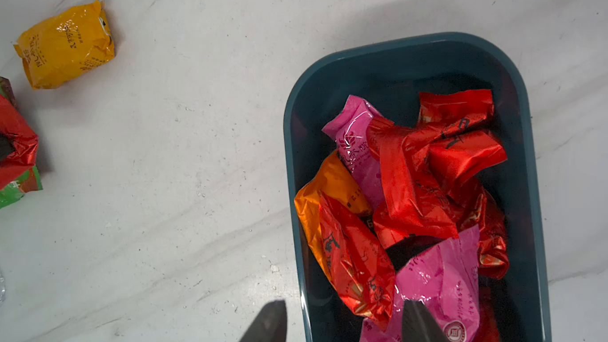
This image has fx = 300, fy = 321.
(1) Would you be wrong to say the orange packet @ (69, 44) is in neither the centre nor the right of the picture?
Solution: no
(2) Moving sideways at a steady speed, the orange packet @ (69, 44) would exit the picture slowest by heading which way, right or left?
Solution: right
